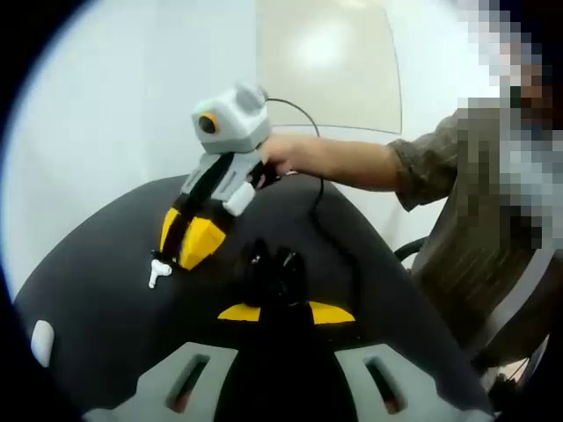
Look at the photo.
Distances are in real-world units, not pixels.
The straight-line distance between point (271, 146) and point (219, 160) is 6.3 cm.
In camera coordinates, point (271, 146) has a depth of 20.9 cm.
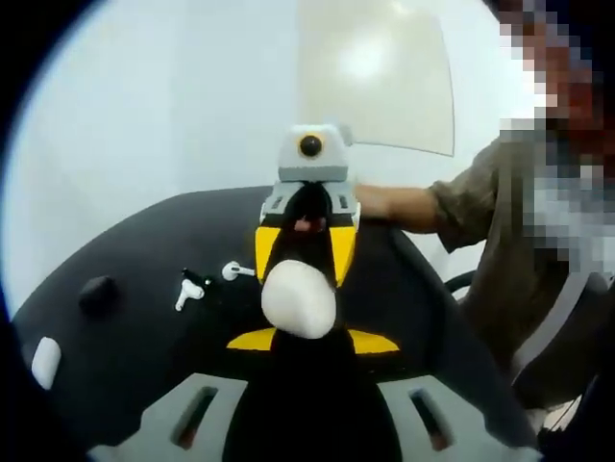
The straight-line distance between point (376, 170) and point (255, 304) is 64.9 cm.
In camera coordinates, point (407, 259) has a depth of 21.5 cm.
